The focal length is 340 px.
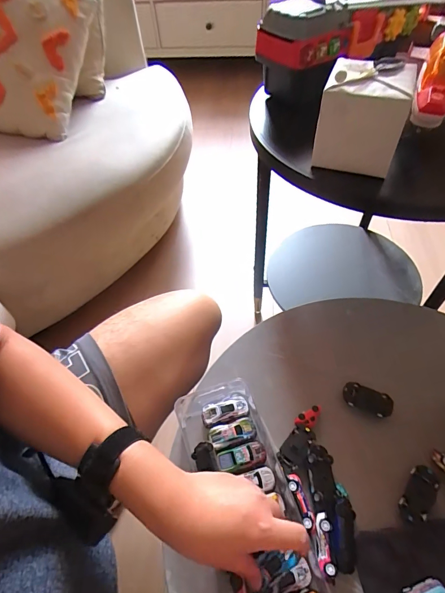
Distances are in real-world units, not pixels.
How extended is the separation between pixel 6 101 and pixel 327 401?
1001mm

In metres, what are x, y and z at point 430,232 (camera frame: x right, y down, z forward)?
(0.667, -0.204, 1.102)

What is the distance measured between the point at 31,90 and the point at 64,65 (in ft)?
0.328

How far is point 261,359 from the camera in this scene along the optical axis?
53.5cm

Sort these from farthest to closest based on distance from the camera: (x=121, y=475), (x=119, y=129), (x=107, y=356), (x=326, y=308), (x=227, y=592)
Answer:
1. (x=119, y=129)
2. (x=326, y=308)
3. (x=107, y=356)
4. (x=227, y=592)
5. (x=121, y=475)

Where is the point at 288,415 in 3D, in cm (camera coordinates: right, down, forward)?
(9.4, 17.1, 49.1)

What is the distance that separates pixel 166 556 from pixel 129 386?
217mm

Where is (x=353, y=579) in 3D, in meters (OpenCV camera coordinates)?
(0.144, 0.311, 0.378)

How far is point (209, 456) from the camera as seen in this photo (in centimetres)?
43.8

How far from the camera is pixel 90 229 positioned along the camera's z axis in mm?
784

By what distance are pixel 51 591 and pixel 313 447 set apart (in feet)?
1.000

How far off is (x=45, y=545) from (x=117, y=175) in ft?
2.295

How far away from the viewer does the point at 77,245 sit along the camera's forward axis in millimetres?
783

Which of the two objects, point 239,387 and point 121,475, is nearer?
point 121,475

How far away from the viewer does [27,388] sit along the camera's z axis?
353mm

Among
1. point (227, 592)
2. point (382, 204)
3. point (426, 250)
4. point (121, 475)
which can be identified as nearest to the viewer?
point (121, 475)

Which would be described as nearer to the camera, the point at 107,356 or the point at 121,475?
the point at 121,475

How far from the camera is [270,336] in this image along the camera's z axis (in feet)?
1.827

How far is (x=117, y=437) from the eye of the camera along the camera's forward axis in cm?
34.2

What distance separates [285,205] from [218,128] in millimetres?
1161

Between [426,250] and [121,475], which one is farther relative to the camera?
[426,250]

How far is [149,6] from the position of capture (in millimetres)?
1608

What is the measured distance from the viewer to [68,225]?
2.398ft
